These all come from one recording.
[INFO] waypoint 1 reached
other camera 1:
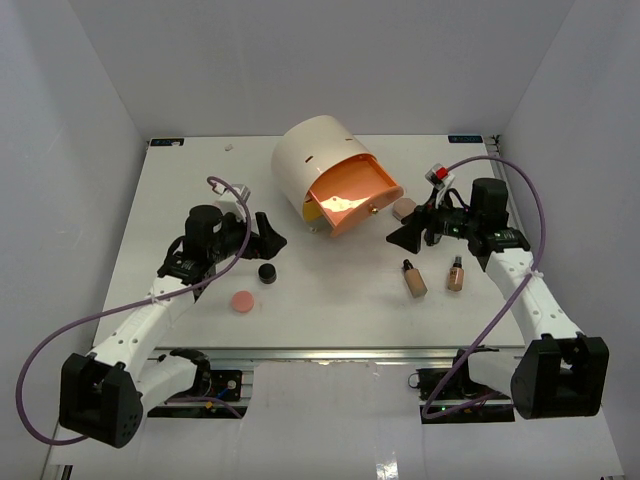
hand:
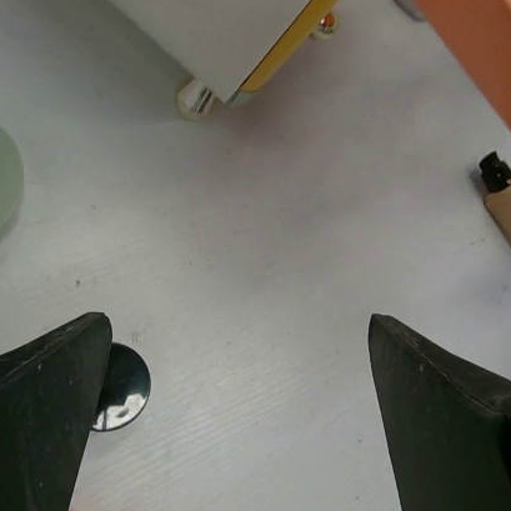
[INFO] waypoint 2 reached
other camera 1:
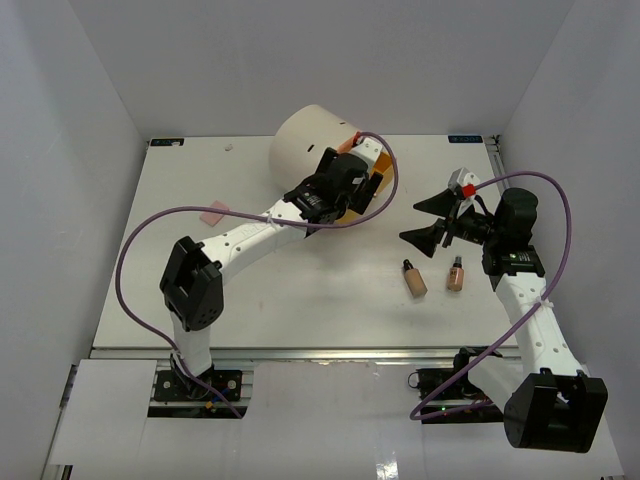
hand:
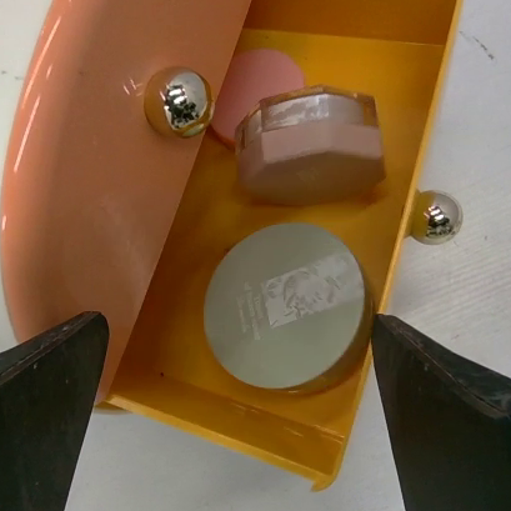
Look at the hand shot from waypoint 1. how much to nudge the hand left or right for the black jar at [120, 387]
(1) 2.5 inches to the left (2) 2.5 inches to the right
(1)

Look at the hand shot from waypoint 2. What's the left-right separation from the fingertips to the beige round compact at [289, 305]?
0.8 inches to the right.

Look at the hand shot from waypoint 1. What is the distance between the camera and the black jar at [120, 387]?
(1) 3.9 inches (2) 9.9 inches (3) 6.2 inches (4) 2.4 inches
(2)

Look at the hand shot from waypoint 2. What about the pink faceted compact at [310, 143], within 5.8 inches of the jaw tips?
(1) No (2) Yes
(2)

